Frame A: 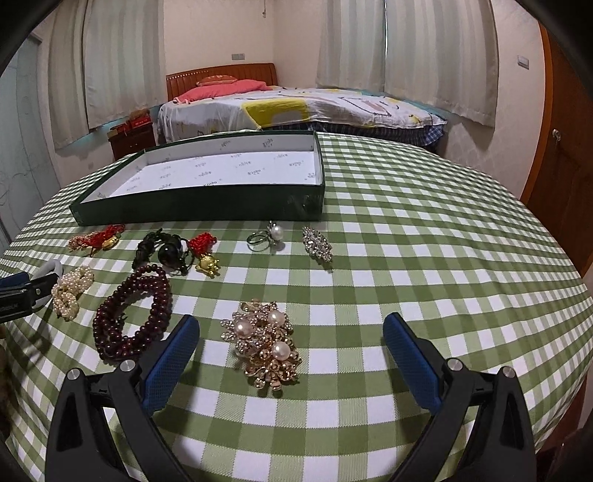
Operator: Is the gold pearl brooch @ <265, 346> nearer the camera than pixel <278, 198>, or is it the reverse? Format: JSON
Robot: {"answer": "gold pearl brooch @ <265, 346>"}
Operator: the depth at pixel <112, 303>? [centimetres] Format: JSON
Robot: {"answer_cm": 12.1}
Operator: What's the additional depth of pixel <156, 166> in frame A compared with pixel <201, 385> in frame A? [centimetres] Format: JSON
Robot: {"answer_cm": 25.4}
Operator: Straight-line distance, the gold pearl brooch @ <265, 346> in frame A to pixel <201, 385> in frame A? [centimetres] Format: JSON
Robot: {"answer_cm": 4.1}
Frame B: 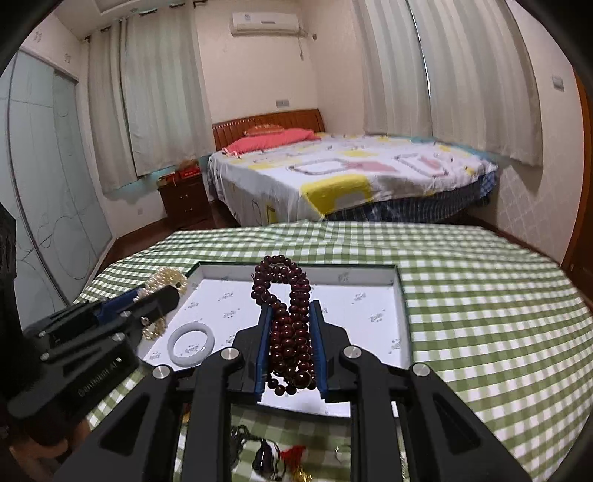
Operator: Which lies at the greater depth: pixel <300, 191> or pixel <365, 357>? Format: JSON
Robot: {"answer": "pixel <300, 191>"}
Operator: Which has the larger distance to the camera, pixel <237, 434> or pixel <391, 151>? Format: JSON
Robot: {"answer": "pixel <391, 151>"}
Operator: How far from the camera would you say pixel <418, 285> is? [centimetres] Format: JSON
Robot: {"answer_cm": 30.2}
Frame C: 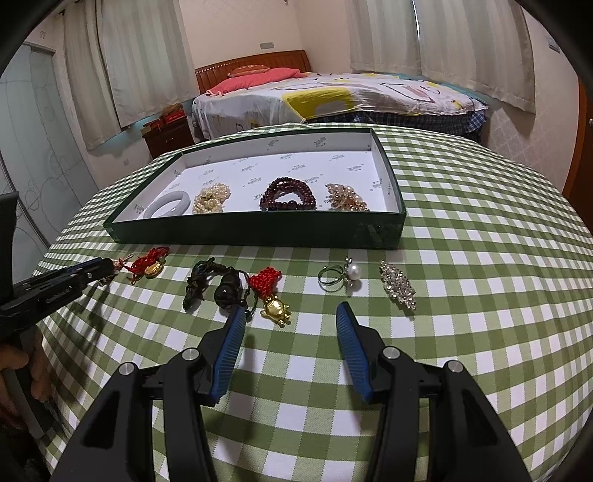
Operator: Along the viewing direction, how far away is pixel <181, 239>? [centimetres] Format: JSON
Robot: {"answer_cm": 20.6}
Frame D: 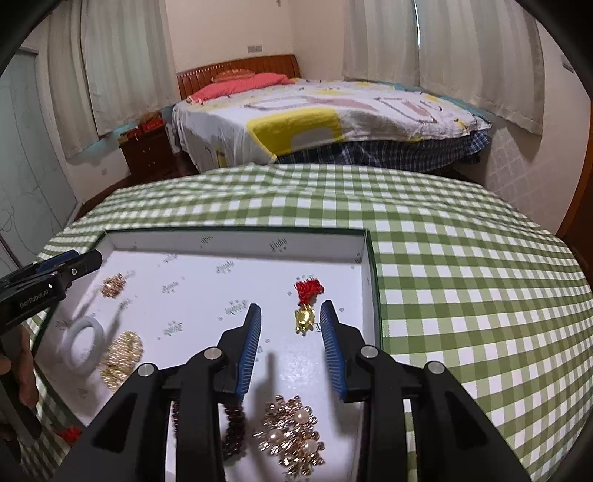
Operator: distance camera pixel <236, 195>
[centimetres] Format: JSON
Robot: {"answer_cm": 28.6}
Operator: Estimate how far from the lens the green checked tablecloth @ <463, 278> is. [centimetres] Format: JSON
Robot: {"answer_cm": 17.1}
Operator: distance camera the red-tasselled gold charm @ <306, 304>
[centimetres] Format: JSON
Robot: {"answer_cm": 17.2}
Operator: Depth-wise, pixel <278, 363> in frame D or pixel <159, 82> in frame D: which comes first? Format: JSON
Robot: {"answer": "pixel <278, 363> in frame D"}
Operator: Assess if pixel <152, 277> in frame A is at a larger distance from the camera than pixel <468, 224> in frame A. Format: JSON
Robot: {"answer": false}
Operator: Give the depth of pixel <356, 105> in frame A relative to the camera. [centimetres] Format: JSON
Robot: {"answer_cm": 83.0}
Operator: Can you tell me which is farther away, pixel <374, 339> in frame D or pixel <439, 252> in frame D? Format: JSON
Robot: {"answer": "pixel <439, 252> in frame D"}
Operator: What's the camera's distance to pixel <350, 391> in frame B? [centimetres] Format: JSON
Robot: {"answer_cm": 6.0}
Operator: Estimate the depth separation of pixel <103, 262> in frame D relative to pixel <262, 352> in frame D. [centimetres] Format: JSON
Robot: {"answer_cm": 8.9}
